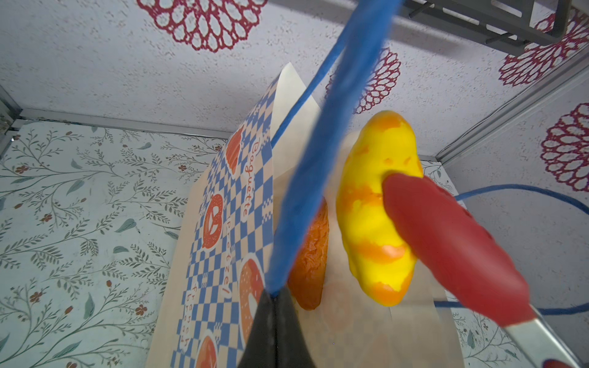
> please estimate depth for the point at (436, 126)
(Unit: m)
Depth: 0.638 m.
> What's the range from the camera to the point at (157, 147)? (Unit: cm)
Maybe 45.1 cm.
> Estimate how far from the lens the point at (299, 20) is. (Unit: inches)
It's about 14.3 in away.
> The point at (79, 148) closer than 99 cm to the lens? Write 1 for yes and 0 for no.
1
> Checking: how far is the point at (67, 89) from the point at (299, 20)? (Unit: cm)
Estimated: 47.0 cm.
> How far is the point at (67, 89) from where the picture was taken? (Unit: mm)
I'd estimate 411 mm.
